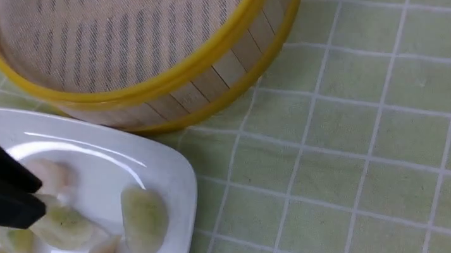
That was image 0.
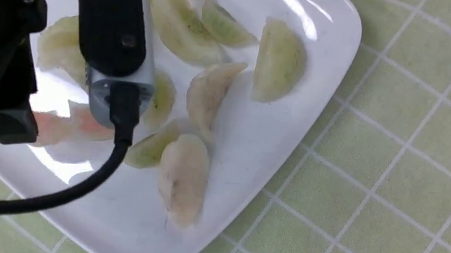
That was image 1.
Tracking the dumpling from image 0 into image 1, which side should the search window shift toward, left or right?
Right
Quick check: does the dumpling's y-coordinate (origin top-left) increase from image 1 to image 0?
Yes
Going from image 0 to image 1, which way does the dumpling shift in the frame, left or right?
Right
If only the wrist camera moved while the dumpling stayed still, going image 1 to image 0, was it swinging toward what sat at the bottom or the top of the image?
The top
